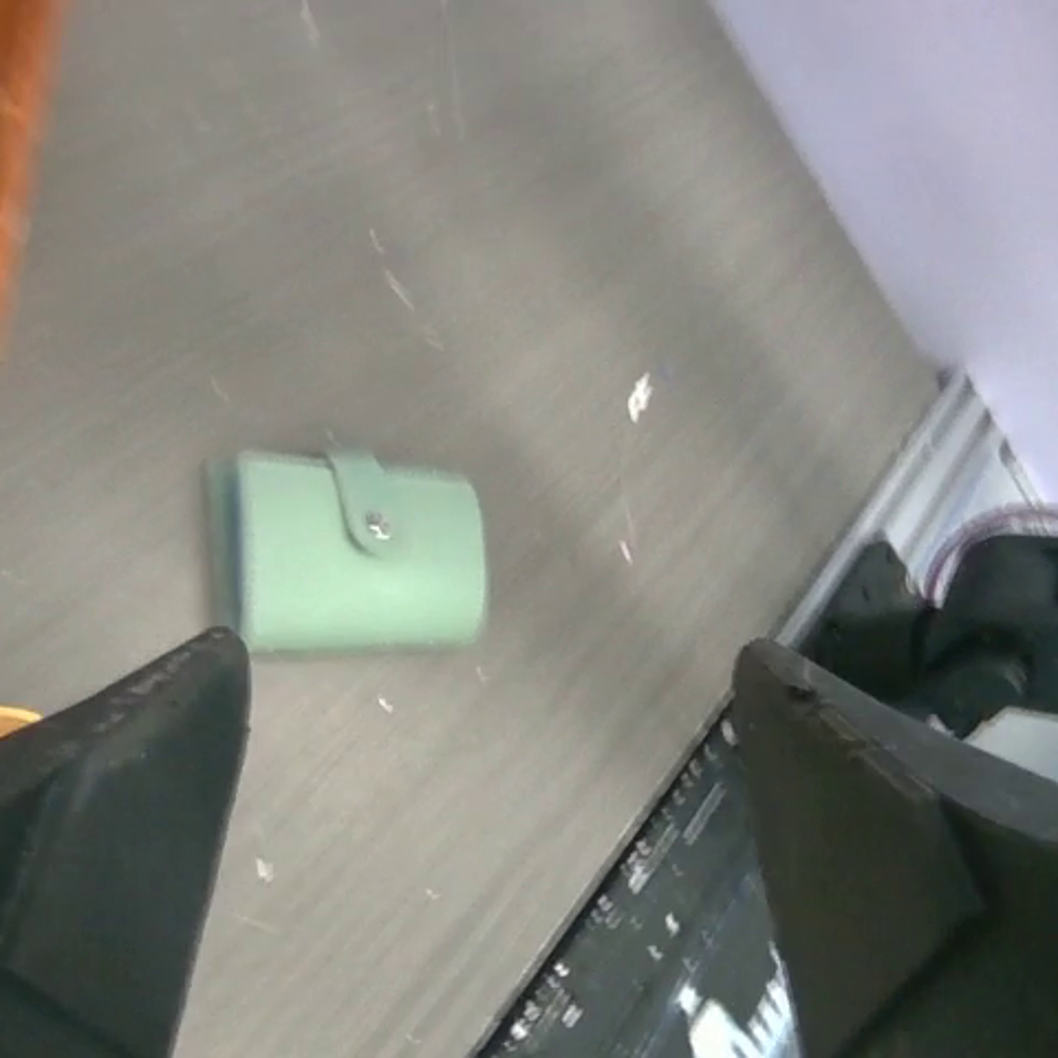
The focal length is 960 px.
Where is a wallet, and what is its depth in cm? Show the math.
Position in the image: (349, 571)
Edges: (211, 553), (484, 545)
Span in the image = √((484 - 211)² + (553 - 545)²) = 273 px
True span ≈ 11.0 cm
Depth = focal length · true span / span in the image = 960 · 11.0 / 273 = 38.7 cm
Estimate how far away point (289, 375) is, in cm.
39.8
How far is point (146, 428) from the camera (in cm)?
35.8
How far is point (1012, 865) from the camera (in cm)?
6.7
